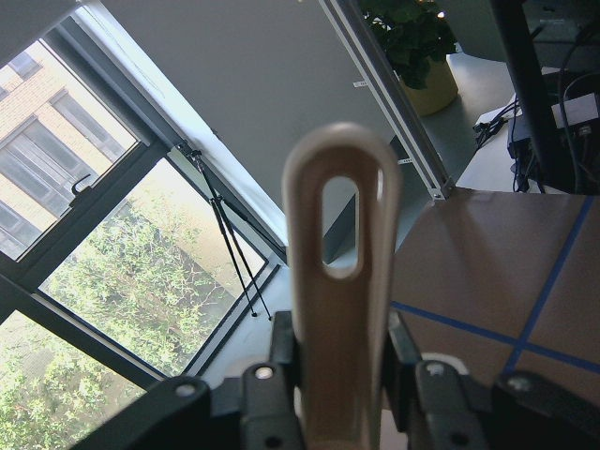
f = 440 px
Who is nearer to the camera, the spot at column 130, row 203 or the spot at column 531, row 78? -> the spot at column 531, row 78
So how far away from us is the spot at column 112, row 124 in this picture (centimetres)? Round it. Write numbers in words. -> one hundred seventy-one centimetres
Where along the depth axis is the spot at column 87, row 185, counting from the camera (centimetres)? Round it. Write numbers in words. -> one hundred sixty-nine centimetres
what's the real distance the spot at column 531, row 78 to the spot at column 515, row 216
In centimetres, please. Round it. Write numbers in words. -> nineteen centimetres
